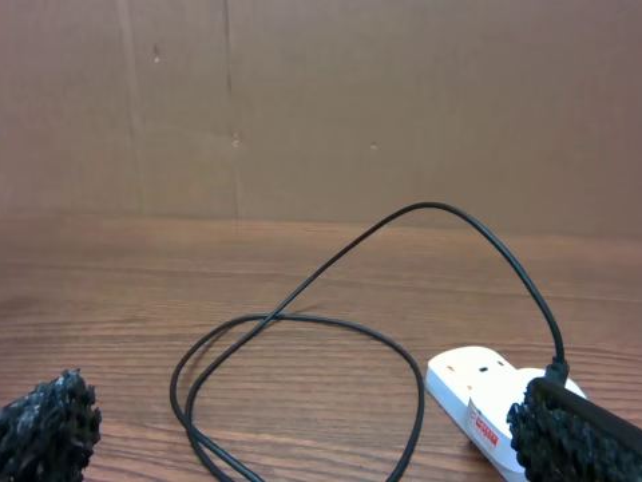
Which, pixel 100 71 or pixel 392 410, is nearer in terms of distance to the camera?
pixel 392 410

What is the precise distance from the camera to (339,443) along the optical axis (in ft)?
0.981

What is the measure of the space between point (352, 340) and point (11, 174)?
595 mm

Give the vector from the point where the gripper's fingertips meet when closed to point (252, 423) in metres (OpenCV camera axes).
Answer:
(-0.048, 0.098, 0.219)

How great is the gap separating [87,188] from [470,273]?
560 millimetres

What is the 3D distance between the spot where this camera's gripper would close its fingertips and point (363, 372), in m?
0.280

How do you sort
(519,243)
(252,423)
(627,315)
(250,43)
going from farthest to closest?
(519,243)
(250,43)
(627,315)
(252,423)

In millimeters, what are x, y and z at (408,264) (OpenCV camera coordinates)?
(105, 28, 526)

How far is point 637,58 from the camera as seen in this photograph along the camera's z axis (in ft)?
1.700

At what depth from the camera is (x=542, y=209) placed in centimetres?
60.8

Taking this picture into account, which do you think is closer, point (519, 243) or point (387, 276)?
point (387, 276)

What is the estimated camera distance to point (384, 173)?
1.988ft

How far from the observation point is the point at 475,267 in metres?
0.525

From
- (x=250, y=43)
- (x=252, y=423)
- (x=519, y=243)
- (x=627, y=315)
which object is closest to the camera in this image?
(x=252, y=423)

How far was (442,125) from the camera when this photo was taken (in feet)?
1.878

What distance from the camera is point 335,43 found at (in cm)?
54.1

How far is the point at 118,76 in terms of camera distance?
57.7 centimetres

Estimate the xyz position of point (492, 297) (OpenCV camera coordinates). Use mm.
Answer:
(183, 61, 465)

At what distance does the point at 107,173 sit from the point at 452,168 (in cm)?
49.9

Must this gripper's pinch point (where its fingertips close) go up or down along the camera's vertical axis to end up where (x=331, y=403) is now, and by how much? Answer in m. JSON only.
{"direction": "down", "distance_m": 0.090}

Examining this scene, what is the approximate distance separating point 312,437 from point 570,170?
496 mm

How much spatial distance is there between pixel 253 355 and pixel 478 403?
0.188 m

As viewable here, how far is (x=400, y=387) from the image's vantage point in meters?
0.348

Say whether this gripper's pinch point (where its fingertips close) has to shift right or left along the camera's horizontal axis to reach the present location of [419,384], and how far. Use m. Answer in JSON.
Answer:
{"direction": "right", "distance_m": 0.081}

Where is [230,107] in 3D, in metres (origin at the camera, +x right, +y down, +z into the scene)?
(-0.122, -0.180, 0.585)

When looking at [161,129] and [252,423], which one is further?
[161,129]
